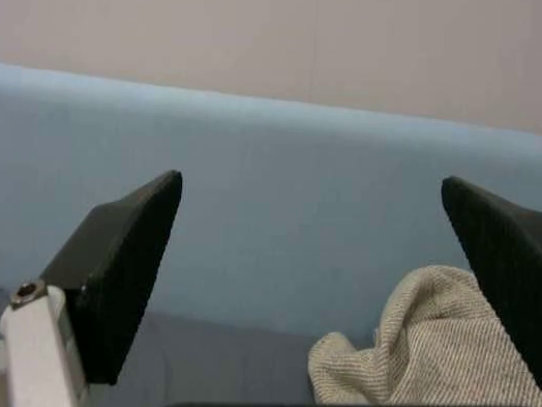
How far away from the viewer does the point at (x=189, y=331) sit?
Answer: approx. 67.5 centimetres
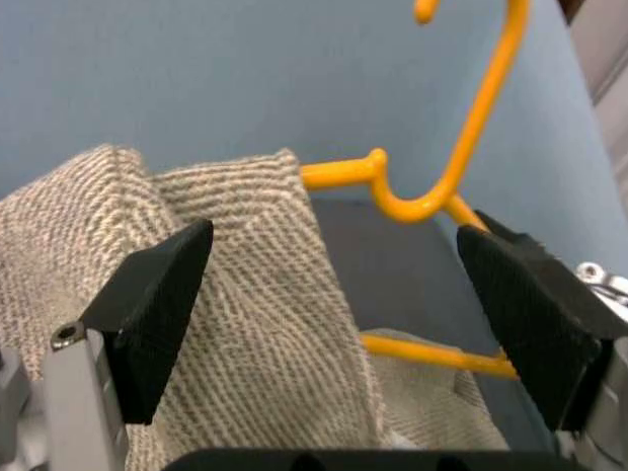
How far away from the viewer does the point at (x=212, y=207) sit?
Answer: approx. 14.6 centimetres
